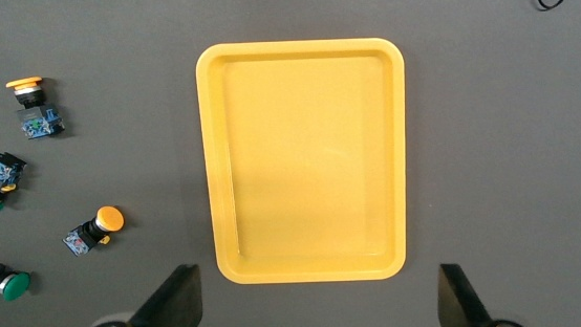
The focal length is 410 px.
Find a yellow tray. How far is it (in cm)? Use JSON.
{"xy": [304, 117], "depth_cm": 55.6}
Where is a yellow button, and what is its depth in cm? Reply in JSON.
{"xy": [110, 218], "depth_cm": 56.7}
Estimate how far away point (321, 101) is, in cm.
55.2
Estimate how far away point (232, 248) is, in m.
0.58
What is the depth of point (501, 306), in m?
0.61
